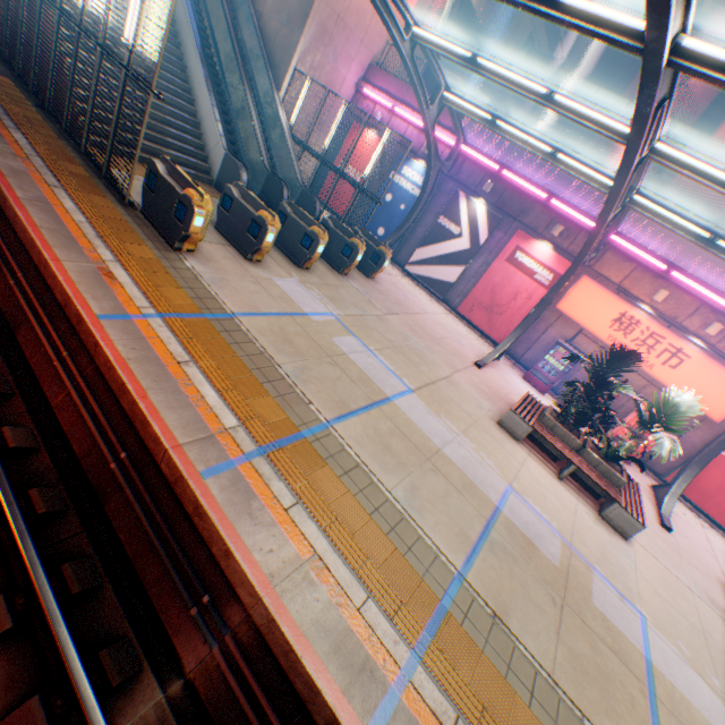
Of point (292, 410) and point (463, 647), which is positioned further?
point (292, 410)

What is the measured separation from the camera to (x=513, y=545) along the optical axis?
631 cm

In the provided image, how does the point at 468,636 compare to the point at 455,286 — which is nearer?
the point at 468,636

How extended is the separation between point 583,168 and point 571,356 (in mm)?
5508

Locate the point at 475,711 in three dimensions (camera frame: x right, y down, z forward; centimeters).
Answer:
(119, 370, 384)

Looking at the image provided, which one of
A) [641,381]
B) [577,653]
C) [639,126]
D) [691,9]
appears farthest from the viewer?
[641,381]

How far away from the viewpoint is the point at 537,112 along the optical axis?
3244 centimetres

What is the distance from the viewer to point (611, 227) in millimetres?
12688

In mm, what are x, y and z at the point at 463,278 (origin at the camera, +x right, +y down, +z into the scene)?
(4790, -3987, 17125)

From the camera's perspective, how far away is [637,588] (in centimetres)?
734

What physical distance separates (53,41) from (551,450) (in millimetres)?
17939

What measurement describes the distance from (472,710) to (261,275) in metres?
8.97

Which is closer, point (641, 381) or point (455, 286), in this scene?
point (641, 381)

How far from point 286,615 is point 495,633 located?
2.93 m

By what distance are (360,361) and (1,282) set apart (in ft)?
22.3

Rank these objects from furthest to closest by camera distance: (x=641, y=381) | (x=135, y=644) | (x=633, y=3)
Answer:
(x=633, y=3) > (x=641, y=381) > (x=135, y=644)

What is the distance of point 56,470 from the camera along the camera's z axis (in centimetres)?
466

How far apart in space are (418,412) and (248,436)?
4206mm

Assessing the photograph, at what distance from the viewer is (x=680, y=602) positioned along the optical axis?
783 centimetres

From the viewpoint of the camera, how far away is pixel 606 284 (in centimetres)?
1409

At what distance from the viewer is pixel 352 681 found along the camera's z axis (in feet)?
11.4

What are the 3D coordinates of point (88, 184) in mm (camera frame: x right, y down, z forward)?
(-6309, -4114, 8359)

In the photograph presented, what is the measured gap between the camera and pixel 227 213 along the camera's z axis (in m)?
9.90
